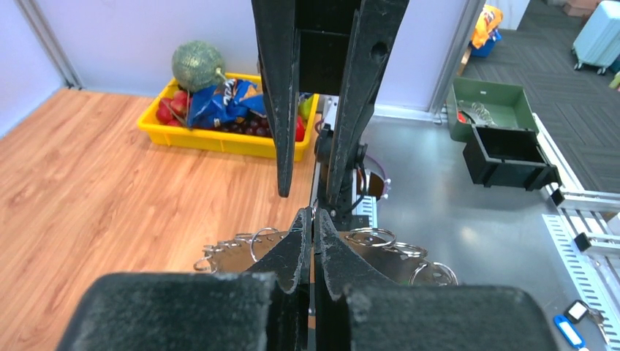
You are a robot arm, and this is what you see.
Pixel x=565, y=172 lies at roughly seventy centimetres from the camera.
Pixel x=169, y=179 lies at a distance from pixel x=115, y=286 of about sixty-seven centimetres.
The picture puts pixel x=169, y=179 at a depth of sixty-five centimetres.
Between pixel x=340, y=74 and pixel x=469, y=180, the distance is fifty-nine centimetres.
